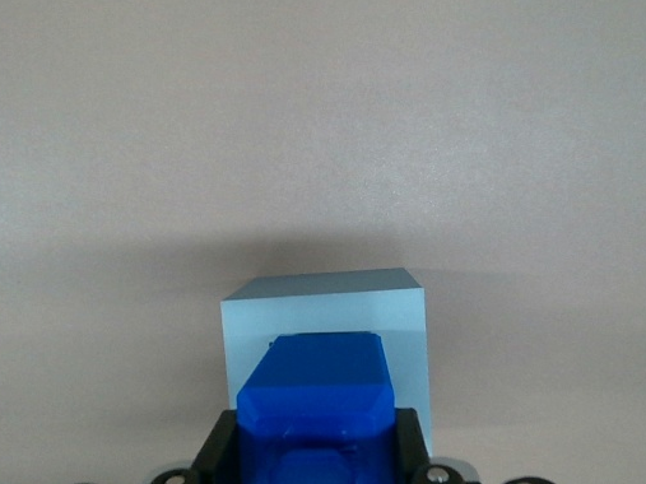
Prompt: Could you estimate how far the surface at 168,376 is from the camera?
Response: Approx. 30.3 cm

Prompt: Which one is closer to the lens, the surface at 286,400 or the surface at 167,288, in this image?
Response: The surface at 286,400

Prompt: What distance separates the surface at 418,92 from the camera?
Response: Approx. 28.4 cm

Prompt: Estimate the camera's range to the surface at 105,208.
Response: Approx. 29.8 cm

